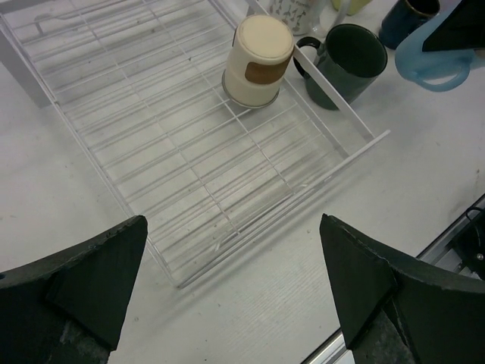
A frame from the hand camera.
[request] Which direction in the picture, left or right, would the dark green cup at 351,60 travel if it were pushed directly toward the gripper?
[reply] left
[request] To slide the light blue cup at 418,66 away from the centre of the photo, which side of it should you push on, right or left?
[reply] left
